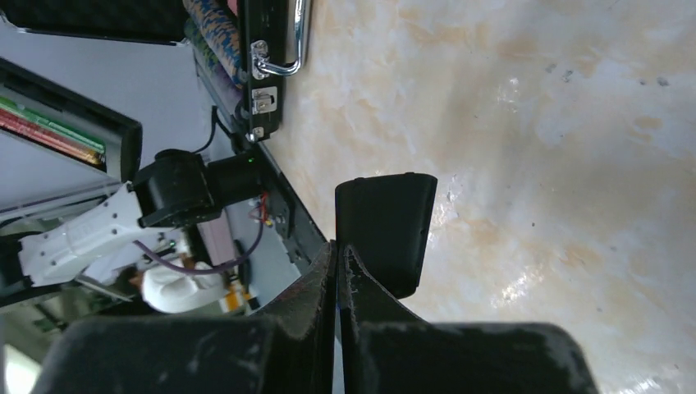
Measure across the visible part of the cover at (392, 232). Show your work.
Physical span ≈ 3.9 cm
Opposite edges: (337, 224), (427, 238)
Apparent span = √((427 − 337)² + (238 − 224)²) = 91 px
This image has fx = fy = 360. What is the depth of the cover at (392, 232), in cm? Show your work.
Depth = focal length × physical span ÷ apparent span = 360 × 3.9 ÷ 91 = 15.4 cm
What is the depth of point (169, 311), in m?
2.65
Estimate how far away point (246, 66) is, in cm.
31.1
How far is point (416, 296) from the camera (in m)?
0.26
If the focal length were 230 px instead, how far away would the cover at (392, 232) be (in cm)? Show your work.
Depth = focal length × physical span ÷ apparent span = 230 × 3.9 ÷ 91 = 9.9 cm
